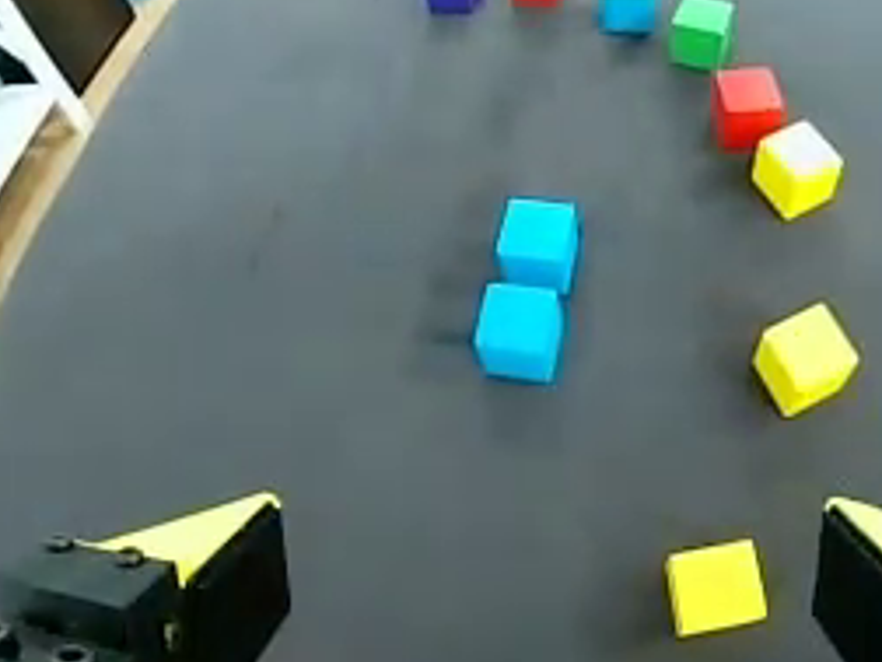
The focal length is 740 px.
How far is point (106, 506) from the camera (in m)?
0.297
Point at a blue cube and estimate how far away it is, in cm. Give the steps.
Location: (519, 327)
Opposite edges: (511, 380), (524, 290)
Size in pixels = √((524 - 511)² + (380 - 290)²) = 91 px
Real size ≈ 3.9 cm
Distance from the camera = focal length × real size / size in pixels = 740 × 3.9 / 91 = 31.7 cm
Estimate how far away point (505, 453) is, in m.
0.302
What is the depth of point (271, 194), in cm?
39.4
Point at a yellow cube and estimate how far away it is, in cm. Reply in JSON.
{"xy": [806, 362], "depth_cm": 28.0}
